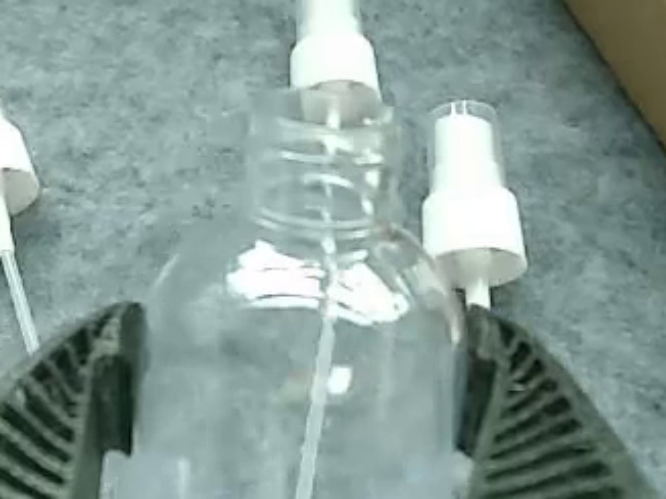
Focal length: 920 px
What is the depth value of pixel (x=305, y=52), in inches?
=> 9.0 inches from the camera.
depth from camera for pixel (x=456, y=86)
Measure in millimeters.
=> Pixel (x=456, y=86) sits about 244 millimeters away.
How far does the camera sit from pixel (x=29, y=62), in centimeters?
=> Maybe 25.1 centimeters.
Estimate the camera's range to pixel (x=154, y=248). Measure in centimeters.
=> 22.7 centimeters or so.
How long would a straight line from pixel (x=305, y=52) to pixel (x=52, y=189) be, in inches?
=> Estimated: 2.9 inches.
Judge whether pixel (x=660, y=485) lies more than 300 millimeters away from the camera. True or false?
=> False
